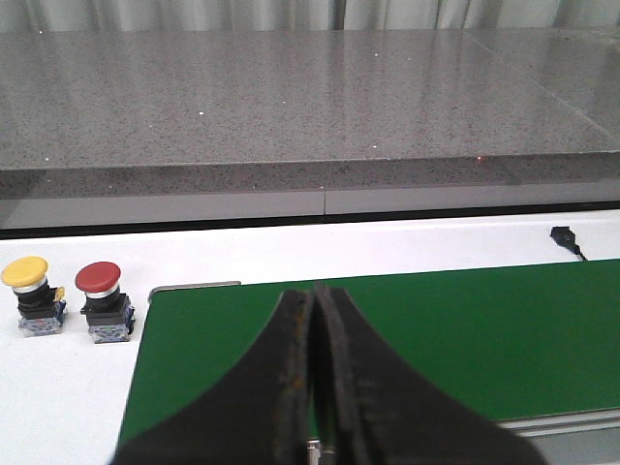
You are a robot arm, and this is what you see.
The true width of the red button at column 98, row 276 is four centimetres.
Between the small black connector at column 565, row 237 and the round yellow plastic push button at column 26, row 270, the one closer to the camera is the round yellow plastic push button.
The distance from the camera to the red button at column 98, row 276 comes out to forty-three centimetres.
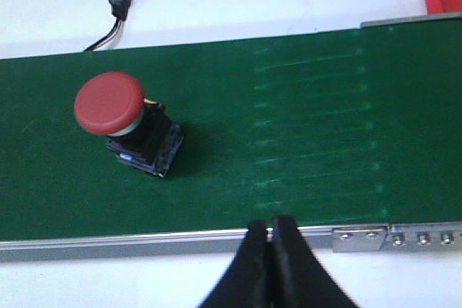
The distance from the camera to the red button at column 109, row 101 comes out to twenty-three centimetres.
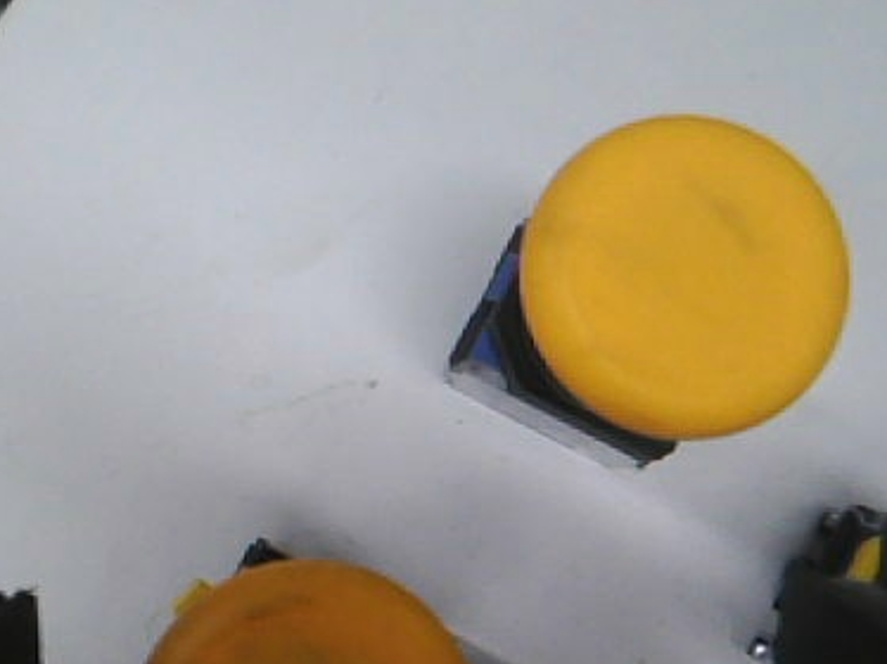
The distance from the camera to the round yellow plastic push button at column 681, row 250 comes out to thirteen centimetres.
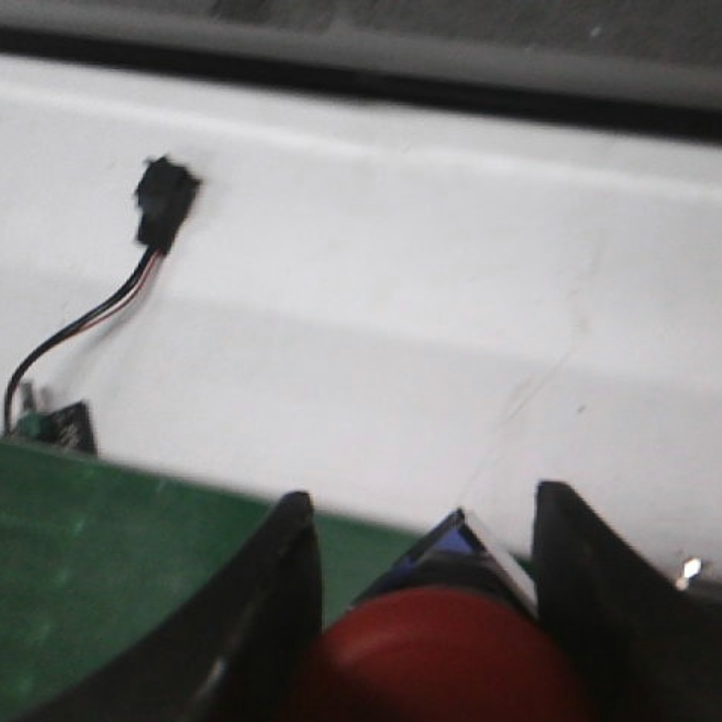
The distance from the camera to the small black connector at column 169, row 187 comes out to thirty-two centimetres.
